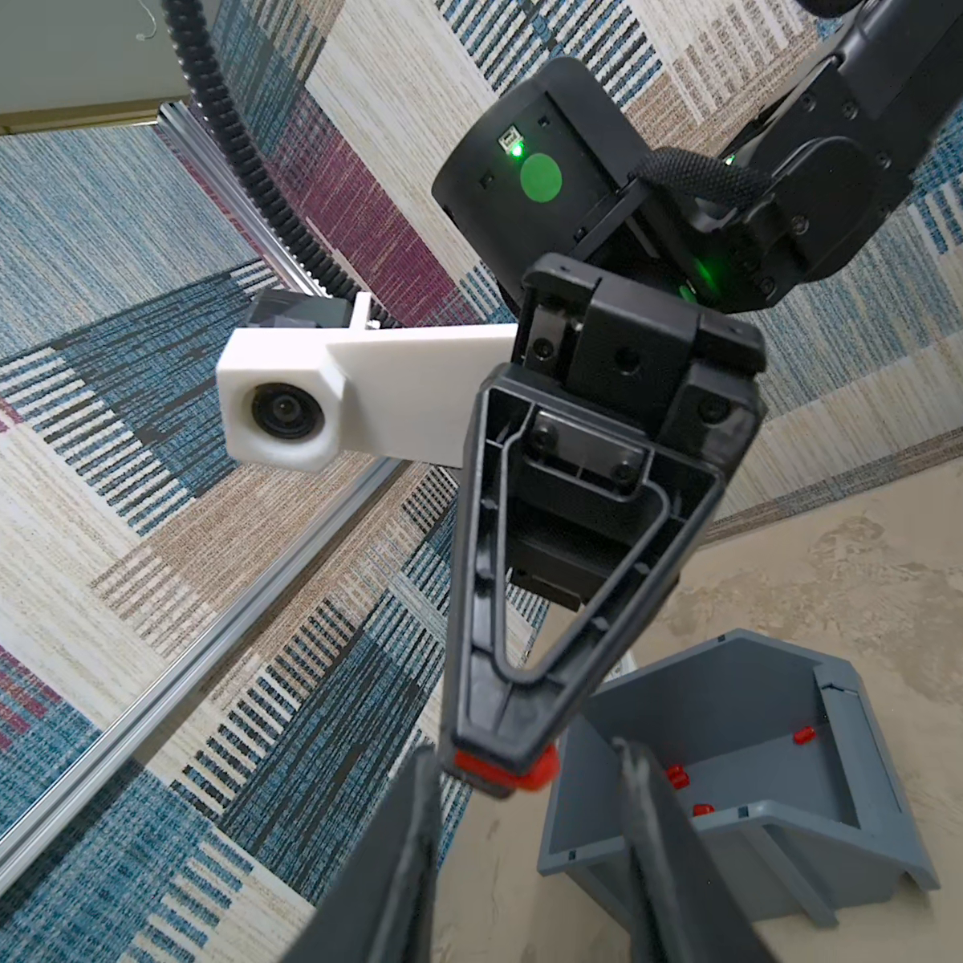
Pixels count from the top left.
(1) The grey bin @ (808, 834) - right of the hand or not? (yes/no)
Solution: yes
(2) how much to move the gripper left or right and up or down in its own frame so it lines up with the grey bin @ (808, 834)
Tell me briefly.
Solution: Move 165 mm right and 243 mm down.
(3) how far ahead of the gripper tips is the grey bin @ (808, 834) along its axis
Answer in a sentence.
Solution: Ignoring sideways offset, the grey bin @ (808, 834) is ahead of the fingertips along the tool axis by 134 mm.
